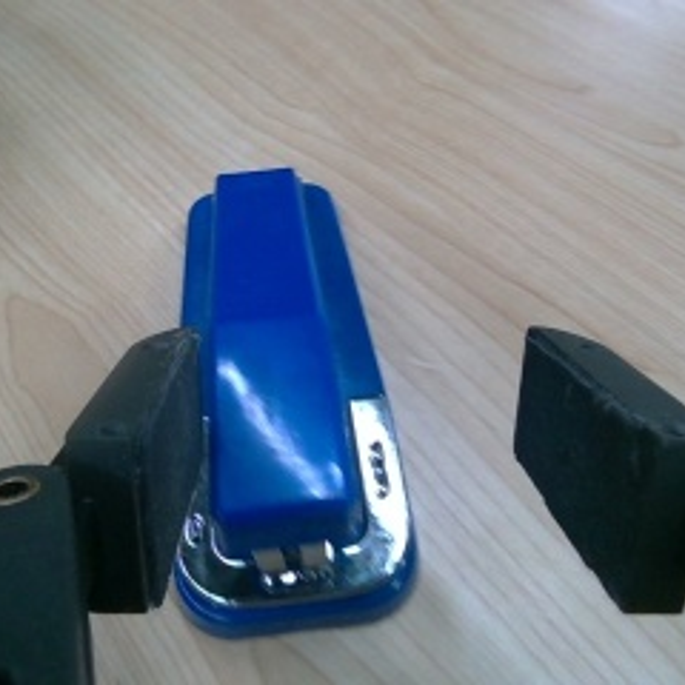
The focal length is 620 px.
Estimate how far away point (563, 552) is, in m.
0.152
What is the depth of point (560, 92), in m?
0.248
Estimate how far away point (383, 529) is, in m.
0.140
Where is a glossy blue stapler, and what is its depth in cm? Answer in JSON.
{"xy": [295, 560], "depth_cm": 12.2}
